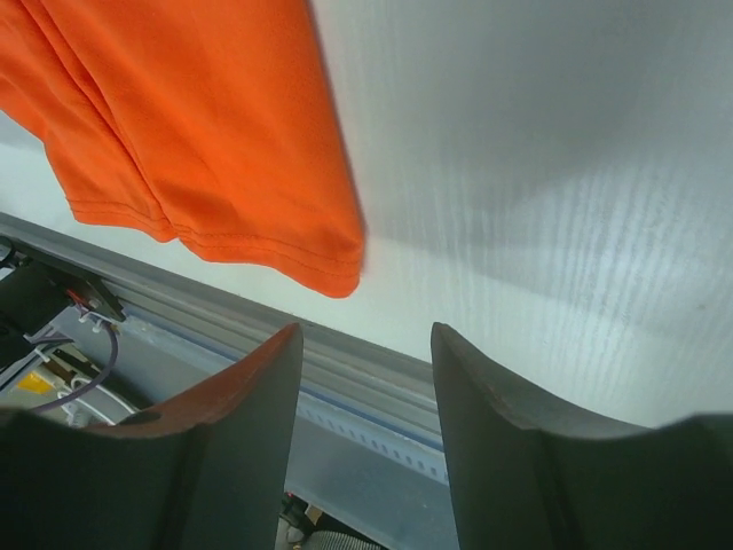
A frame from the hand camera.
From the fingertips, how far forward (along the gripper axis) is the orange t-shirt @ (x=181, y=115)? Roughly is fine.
3 inches
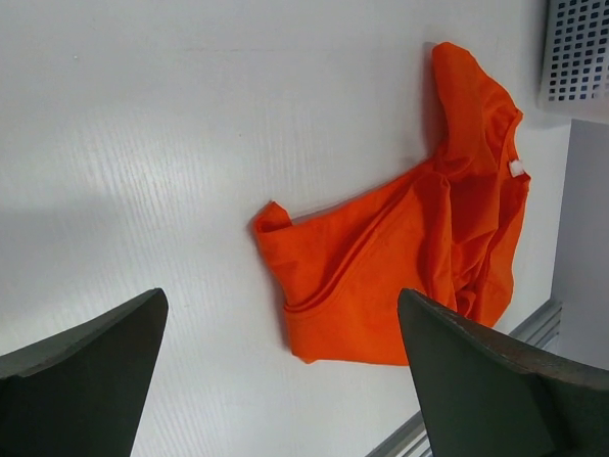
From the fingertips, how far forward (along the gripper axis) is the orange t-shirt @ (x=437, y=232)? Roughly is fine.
8 inches
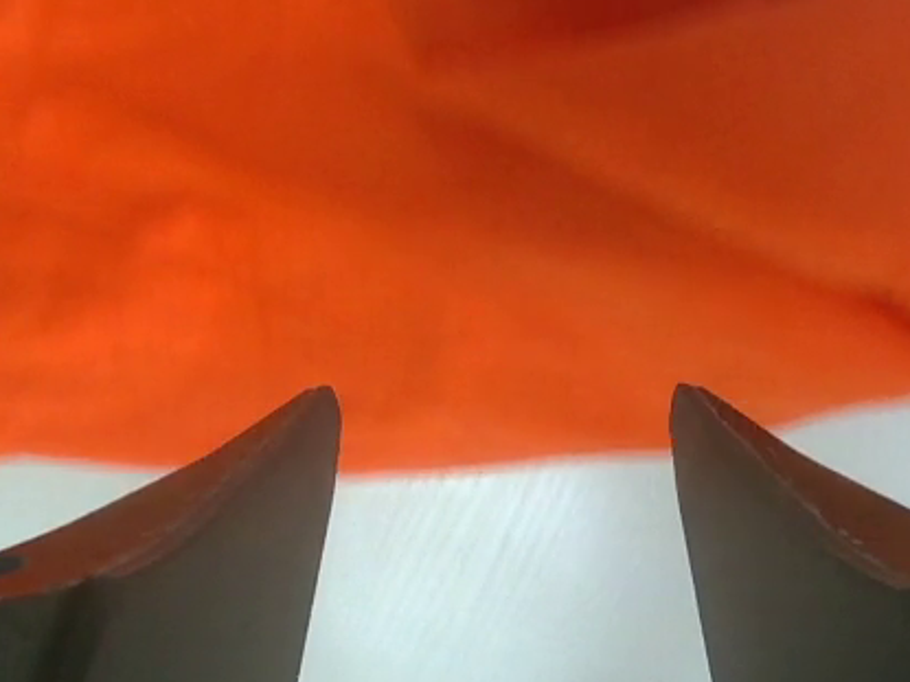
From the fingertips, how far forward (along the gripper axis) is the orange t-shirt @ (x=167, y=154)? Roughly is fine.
5 inches
